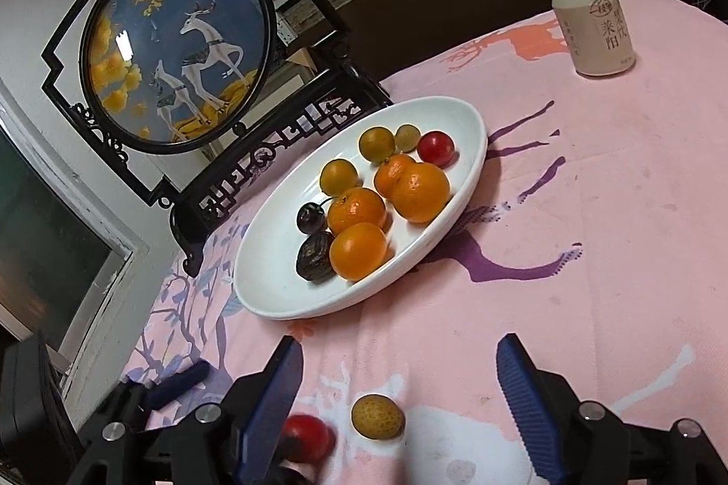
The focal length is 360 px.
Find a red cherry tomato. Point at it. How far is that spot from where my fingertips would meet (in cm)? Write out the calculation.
Where the fingertips would meet: pixel (405, 348), depth ≈ 12.9 cm
Red cherry tomato: pixel (434, 148), depth ≈ 27.2 cm
Ahead = object depth − fingertip depth = 27.2 − 12.9 = 14.3 cm
Right of the fingertips ≈ 2.4 cm
Down from the fingertips ≈ -11.5 cm
Distance = √(ahead² + right² + down²) = √(14.3² + 2.4² + (-11.5)²) = 18.5 cm
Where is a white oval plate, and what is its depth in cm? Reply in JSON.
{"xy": [269, 285], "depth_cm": 29.8}
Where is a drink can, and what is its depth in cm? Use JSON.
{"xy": [587, 4], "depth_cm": 21.5}
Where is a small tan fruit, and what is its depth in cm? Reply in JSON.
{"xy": [376, 414], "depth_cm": 16.2}
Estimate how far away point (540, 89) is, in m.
0.299
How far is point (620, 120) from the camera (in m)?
0.216
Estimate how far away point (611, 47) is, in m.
0.235
